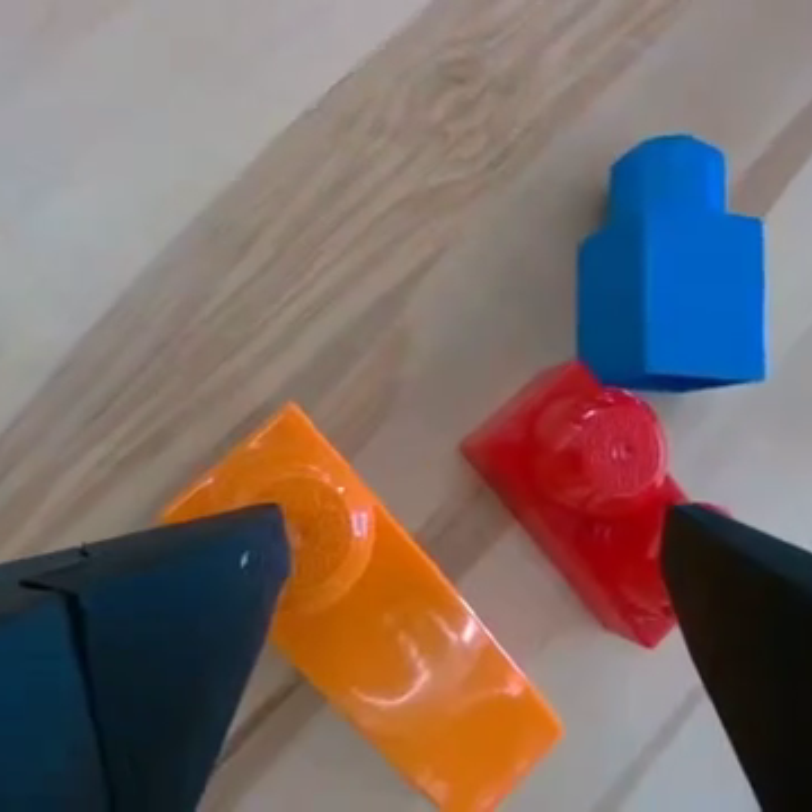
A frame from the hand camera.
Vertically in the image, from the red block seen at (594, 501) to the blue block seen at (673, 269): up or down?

up

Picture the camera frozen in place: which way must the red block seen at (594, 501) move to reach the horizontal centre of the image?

left

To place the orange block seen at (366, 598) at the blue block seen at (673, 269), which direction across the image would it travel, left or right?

right

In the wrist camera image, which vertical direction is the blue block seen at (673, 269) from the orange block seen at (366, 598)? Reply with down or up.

up

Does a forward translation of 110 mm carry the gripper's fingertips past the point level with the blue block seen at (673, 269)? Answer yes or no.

yes

